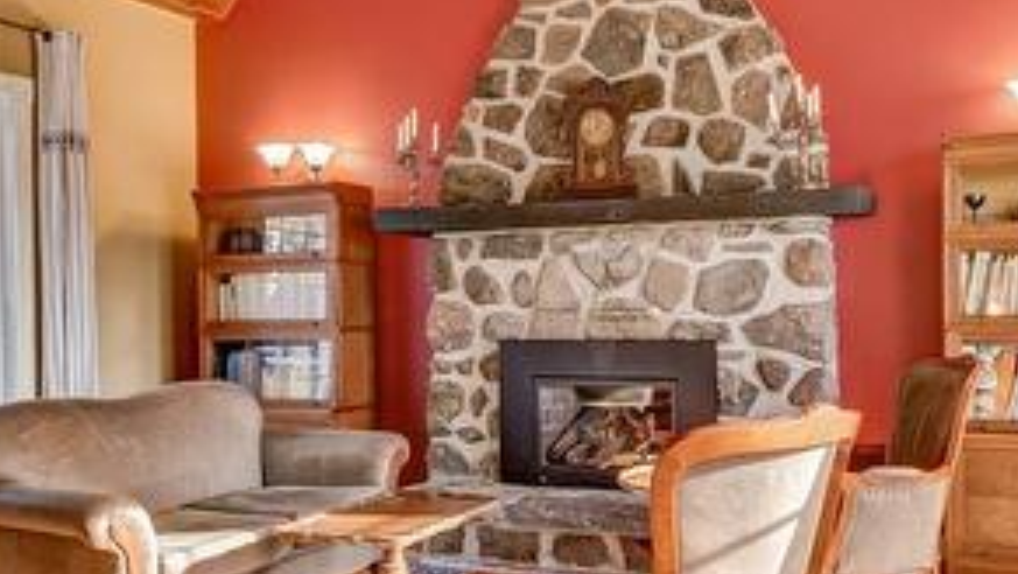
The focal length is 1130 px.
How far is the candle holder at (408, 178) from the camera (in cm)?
572.7
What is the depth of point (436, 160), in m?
5.74
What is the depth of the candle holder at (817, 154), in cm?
489.8
